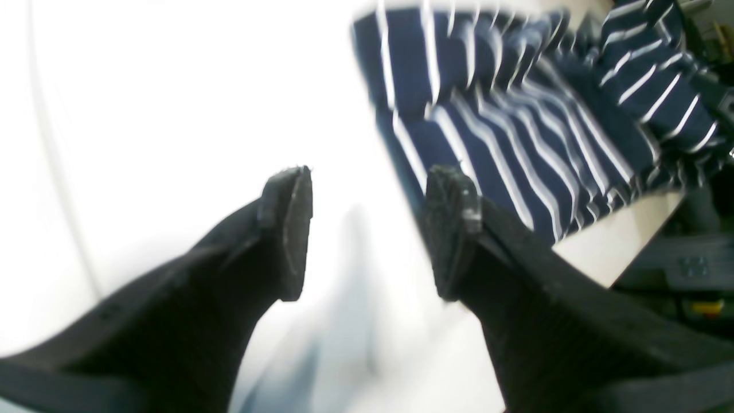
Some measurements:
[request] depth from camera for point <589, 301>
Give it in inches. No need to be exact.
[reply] 2 in
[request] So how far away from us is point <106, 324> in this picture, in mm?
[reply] 51 mm
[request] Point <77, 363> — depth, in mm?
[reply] 45 mm
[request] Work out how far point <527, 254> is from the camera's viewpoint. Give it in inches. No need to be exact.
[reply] 3 in
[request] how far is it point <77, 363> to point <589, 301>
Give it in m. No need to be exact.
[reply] 0.08 m
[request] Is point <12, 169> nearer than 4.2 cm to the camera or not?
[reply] No
